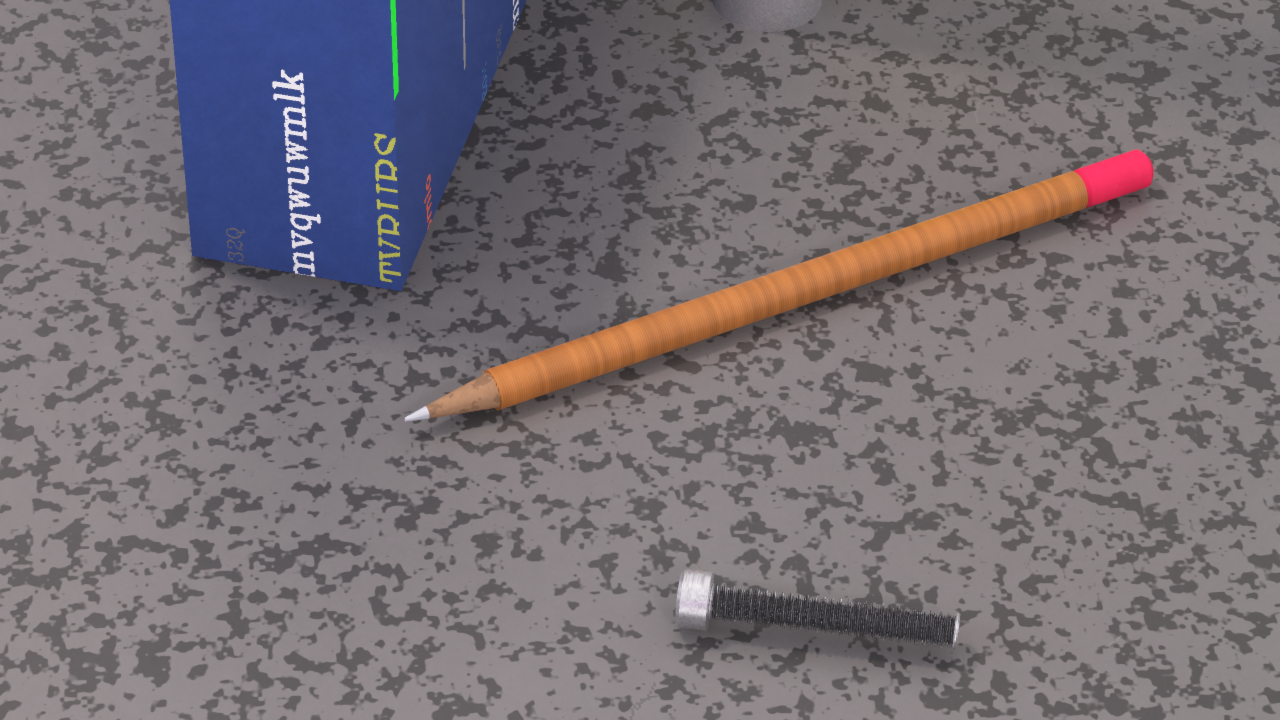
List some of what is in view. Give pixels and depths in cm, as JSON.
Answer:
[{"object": "bolt", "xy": [800, 612], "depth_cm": 57.1}]

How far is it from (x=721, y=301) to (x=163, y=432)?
0.318 ft

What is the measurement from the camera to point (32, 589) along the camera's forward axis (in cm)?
58.1

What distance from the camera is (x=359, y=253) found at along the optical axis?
63.0cm

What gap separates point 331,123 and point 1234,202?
6.47 inches

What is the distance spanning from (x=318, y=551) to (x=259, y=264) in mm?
70

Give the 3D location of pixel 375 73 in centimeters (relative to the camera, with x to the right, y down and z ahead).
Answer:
(-4.3, -4.7, 60.2)

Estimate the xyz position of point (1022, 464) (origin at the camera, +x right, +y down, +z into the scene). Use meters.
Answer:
(0.063, 0.017, 0.605)

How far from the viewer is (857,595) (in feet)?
1.911

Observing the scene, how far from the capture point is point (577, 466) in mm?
603

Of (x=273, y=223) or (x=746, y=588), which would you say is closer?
(x=746, y=588)

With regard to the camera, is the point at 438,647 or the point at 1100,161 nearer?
the point at 438,647

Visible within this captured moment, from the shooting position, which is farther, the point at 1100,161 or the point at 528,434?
the point at 1100,161

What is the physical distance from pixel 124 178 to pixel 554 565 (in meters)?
0.124

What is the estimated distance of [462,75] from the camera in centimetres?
65.2

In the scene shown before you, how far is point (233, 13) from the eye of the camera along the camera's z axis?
60.1cm

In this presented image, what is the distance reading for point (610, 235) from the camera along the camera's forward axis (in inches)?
25.45

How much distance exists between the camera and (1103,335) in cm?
62.9
